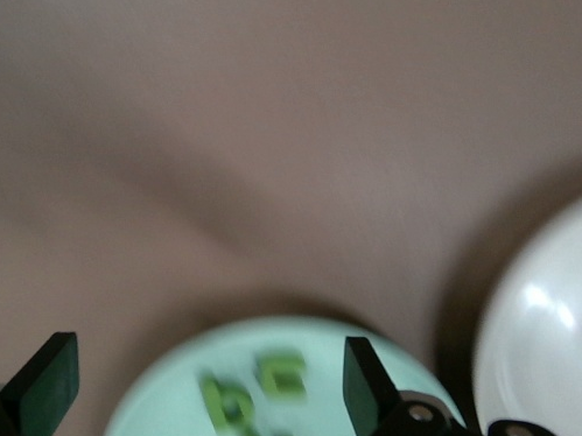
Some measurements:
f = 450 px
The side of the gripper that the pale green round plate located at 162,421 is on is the left.
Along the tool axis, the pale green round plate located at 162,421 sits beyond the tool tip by seven centimetres.
